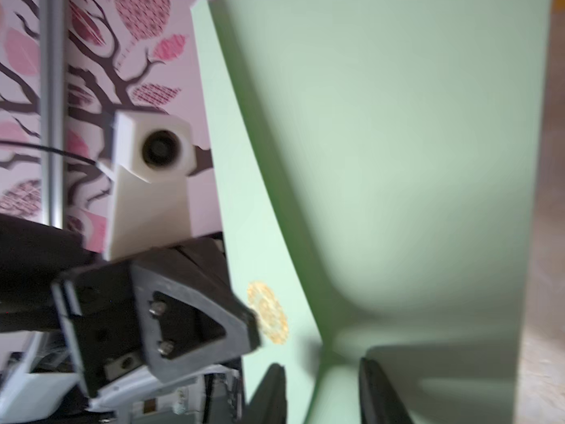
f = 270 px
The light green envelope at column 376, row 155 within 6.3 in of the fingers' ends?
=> yes
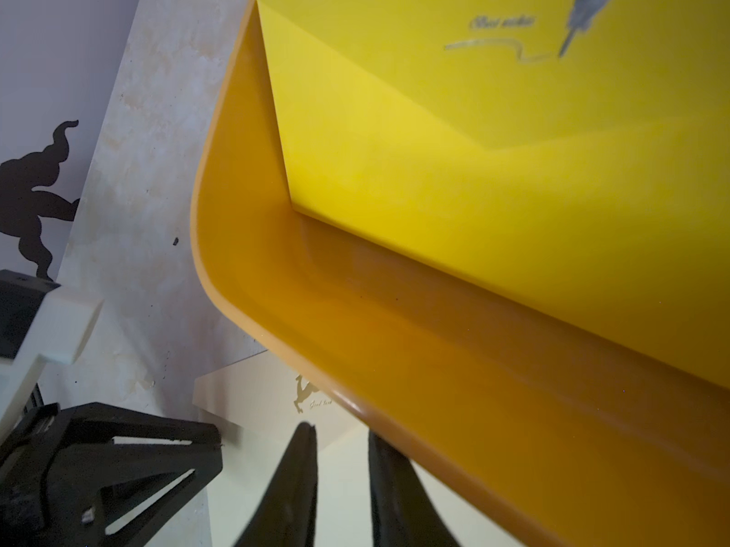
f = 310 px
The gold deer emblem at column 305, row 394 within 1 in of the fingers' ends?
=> no
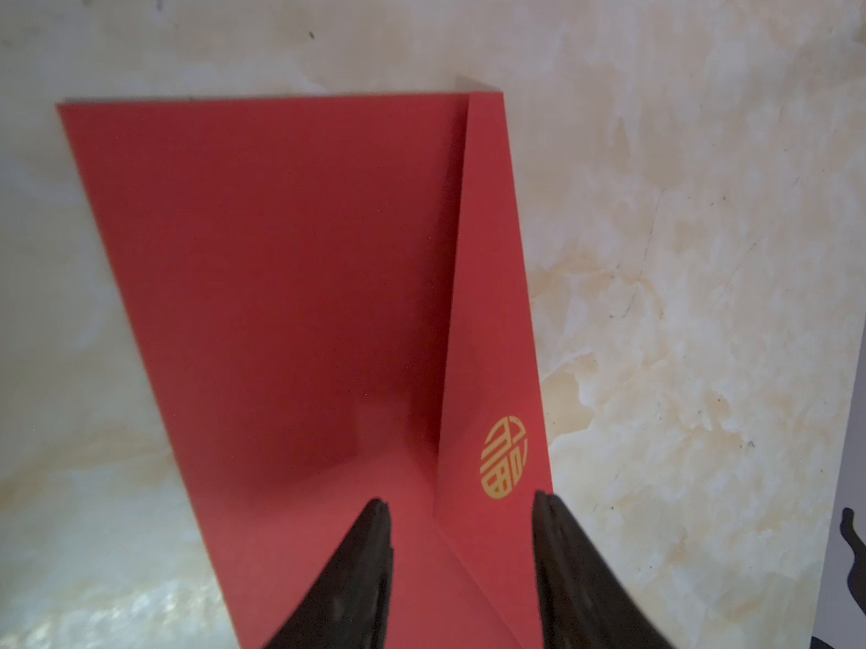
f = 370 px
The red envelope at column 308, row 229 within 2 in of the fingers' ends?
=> no
